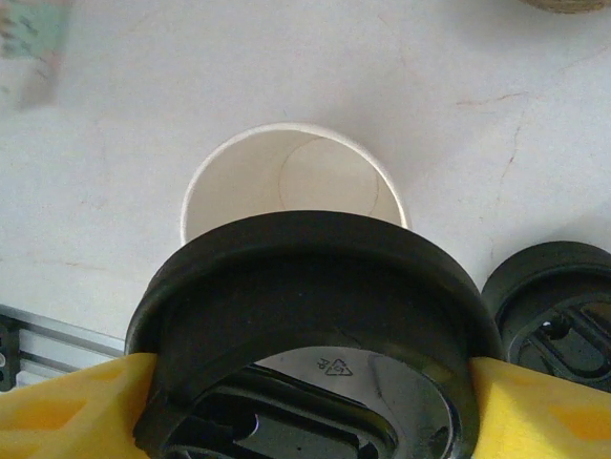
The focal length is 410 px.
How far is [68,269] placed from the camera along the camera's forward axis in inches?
12.23

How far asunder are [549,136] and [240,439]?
0.22 meters

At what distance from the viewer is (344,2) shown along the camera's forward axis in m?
0.22

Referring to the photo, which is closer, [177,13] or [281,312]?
[281,312]

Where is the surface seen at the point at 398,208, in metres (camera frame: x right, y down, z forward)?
(0.056, -0.013, 0.248)

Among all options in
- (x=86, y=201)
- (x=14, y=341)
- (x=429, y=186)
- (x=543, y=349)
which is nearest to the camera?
(x=543, y=349)

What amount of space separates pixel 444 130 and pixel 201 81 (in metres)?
0.15

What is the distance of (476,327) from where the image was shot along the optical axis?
8.3 cm

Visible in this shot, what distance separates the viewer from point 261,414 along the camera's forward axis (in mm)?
77

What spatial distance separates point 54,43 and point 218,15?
0.11 m

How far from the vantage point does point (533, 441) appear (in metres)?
0.06

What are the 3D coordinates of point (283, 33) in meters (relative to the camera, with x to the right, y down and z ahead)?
(-0.012, -0.111, 0.232)

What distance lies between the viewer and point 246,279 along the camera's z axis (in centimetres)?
7.6

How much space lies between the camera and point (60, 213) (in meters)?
0.30

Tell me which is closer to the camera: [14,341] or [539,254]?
[539,254]

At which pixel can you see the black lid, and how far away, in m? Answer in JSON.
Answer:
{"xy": [337, 368], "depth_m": 0.074}

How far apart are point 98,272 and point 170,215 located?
0.08 metres

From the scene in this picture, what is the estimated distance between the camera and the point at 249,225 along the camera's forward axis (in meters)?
0.08
